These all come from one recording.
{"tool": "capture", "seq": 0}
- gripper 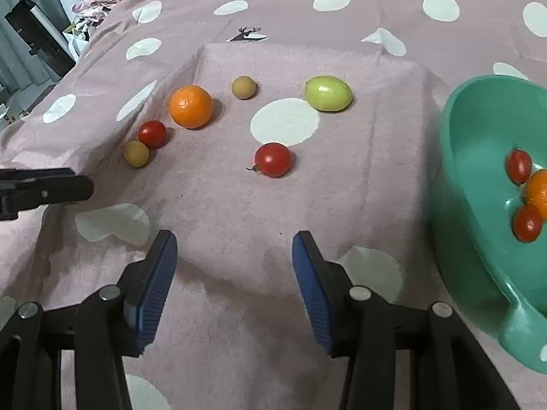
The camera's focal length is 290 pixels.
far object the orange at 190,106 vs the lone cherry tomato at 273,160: the orange
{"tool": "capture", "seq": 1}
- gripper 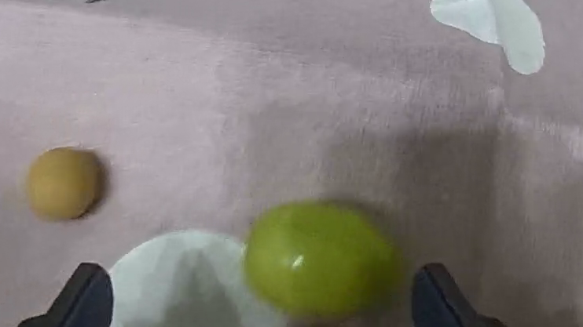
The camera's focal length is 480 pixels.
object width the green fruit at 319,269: 47 mm
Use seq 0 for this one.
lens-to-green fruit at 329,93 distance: 257 mm
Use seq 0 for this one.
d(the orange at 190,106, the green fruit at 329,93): 136 mm
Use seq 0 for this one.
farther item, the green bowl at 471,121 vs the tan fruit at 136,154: the tan fruit
